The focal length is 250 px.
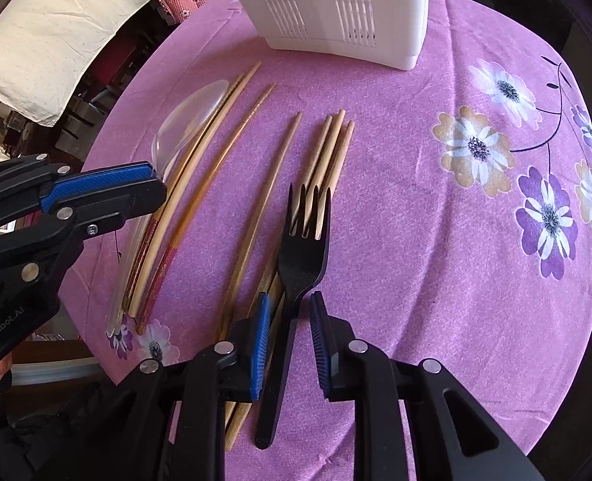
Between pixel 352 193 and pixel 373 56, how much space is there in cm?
11.3

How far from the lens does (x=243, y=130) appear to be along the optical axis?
16.2 centimetres

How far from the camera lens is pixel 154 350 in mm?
154

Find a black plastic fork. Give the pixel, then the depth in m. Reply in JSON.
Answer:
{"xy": [304, 258], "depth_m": 0.125}

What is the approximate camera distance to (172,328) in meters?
0.152

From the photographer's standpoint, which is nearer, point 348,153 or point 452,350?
point 452,350

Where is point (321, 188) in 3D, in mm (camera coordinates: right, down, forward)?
(14, -29, 135)

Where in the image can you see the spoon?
(193, 115)

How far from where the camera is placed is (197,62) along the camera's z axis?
20.3 centimetres

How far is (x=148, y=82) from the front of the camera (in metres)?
0.228

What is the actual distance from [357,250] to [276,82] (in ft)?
0.469

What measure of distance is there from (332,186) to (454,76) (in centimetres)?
14.1

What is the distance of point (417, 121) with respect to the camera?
12.9 centimetres

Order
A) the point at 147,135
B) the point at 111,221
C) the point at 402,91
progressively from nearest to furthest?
the point at 111,221 < the point at 402,91 < the point at 147,135

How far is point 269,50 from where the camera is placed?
175mm

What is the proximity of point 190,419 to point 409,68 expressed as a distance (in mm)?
223

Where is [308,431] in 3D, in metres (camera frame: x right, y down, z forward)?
(0.009, 0.115, 0.115)

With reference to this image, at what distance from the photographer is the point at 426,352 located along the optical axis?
107 millimetres

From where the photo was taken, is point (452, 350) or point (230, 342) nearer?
point (230, 342)
